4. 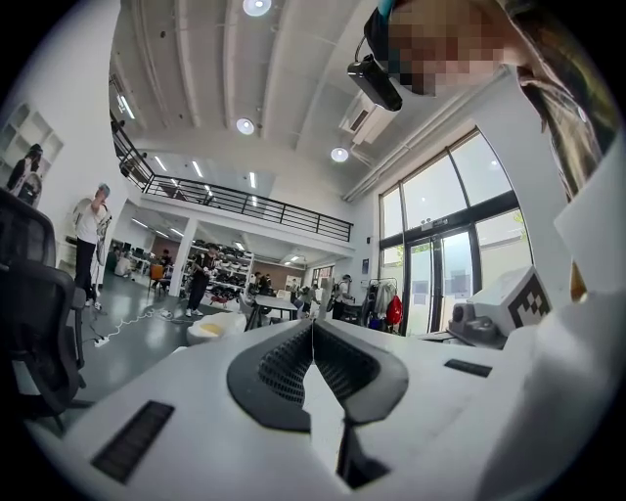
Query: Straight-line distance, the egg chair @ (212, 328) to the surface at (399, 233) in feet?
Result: 14.3 ft
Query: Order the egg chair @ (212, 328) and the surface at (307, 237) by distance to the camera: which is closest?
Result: the egg chair @ (212, 328)
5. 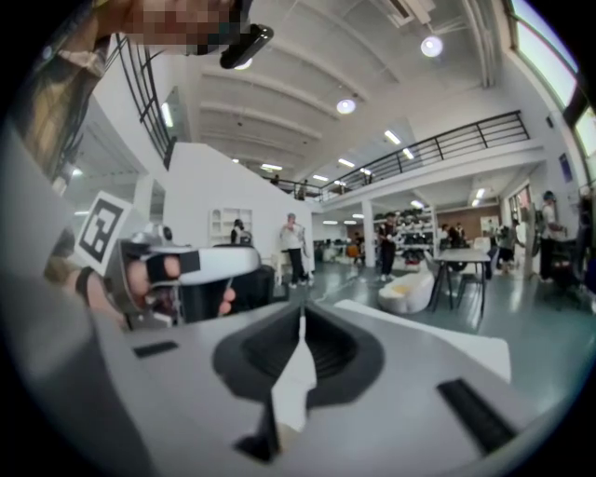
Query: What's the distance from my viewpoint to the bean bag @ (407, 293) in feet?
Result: 4.7 ft
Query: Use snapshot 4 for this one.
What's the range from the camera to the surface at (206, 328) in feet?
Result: 5.3 ft
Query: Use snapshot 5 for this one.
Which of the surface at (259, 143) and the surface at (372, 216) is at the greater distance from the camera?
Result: the surface at (259, 143)
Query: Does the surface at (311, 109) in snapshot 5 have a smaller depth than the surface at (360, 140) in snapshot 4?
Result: no
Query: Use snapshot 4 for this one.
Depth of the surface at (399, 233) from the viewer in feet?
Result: 11.5 ft
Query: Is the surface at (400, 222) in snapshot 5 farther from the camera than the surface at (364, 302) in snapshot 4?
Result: yes
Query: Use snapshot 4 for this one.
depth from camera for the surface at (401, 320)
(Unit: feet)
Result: 9.2 ft
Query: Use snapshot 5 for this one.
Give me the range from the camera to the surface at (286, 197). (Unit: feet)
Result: 13.0 ft
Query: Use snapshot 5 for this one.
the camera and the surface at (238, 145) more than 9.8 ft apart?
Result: yes
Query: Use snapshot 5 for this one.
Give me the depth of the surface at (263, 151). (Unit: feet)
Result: 22.5 ft
